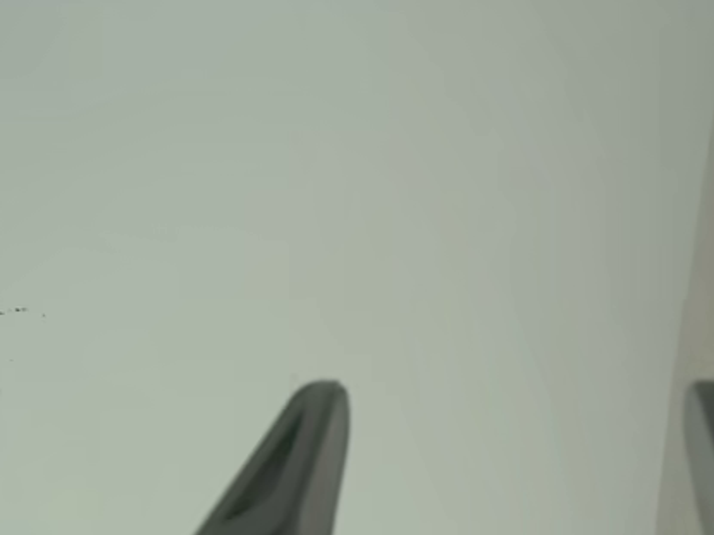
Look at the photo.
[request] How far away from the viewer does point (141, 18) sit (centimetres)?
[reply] Close to 61.7cm.
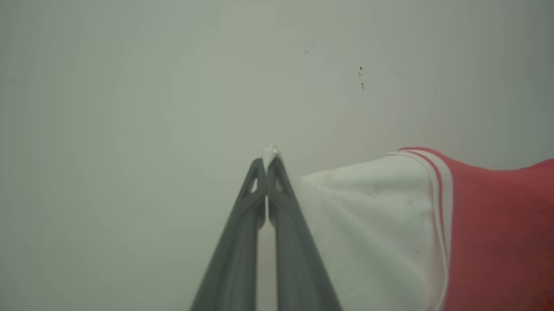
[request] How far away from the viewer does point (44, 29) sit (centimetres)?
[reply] Close to 26.3cm.
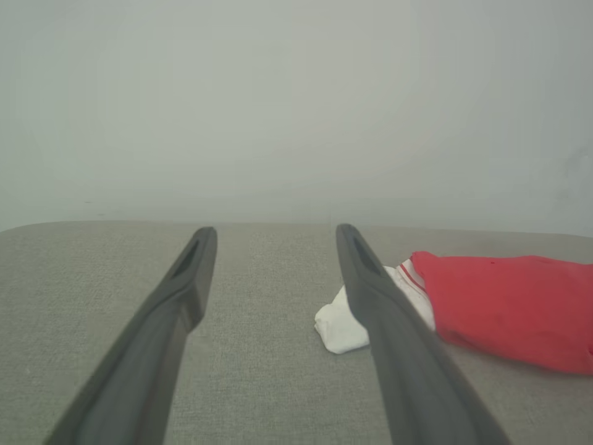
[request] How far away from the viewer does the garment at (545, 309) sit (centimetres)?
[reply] Close to 26.9cm.
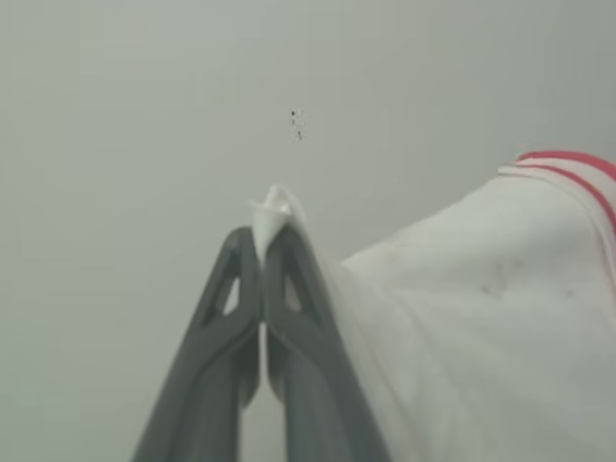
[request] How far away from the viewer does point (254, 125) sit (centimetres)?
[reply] Close to 61.9cm.
